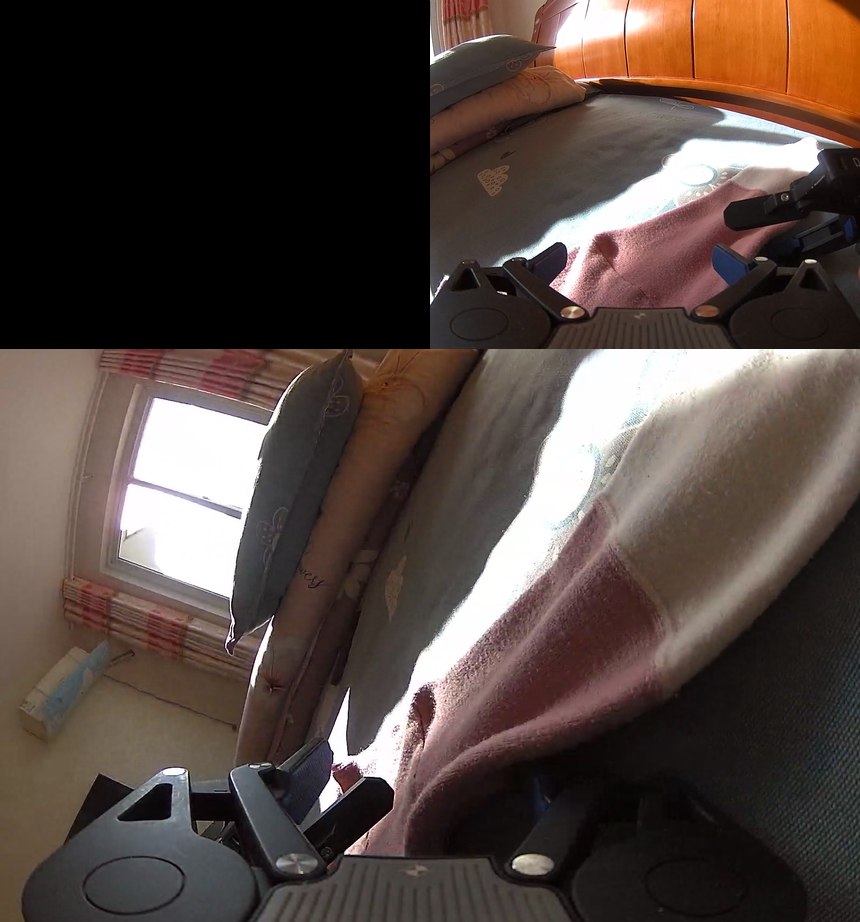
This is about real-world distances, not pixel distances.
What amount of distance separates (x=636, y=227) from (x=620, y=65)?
0.691 m

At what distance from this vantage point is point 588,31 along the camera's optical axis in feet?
2.627

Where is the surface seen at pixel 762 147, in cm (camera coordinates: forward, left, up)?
(36.5, -20.8, 5.1)

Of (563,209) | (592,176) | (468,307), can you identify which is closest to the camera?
(468,307)

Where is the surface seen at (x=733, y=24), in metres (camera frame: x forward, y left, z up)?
(0.448, -0.220, 0.377)

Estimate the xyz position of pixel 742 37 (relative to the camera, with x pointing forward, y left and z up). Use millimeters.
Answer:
(450, -238, 340)

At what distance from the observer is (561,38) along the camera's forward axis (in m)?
0.953

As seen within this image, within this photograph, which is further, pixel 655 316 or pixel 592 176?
pixel 592 176

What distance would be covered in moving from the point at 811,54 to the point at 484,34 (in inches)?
89.20

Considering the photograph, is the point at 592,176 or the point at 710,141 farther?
the point at 710,141

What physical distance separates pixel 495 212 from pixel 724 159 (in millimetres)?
363

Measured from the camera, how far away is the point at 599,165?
0.370 metres

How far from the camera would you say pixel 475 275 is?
0.066 meters

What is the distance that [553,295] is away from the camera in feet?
0.216

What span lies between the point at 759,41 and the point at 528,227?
0.592 m

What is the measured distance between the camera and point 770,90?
465 millimetres

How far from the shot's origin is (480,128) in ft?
1.850

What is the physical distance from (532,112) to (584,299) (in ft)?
2.176

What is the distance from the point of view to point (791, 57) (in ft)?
1.274

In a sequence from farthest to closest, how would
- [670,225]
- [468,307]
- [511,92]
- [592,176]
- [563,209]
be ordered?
[511,92] > [592,176] > [563,209] > [670,225] > [468,307]

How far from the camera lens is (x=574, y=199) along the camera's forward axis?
0.982ft

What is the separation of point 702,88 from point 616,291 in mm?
548

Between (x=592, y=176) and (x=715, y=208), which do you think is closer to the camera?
(x=715, y=208)
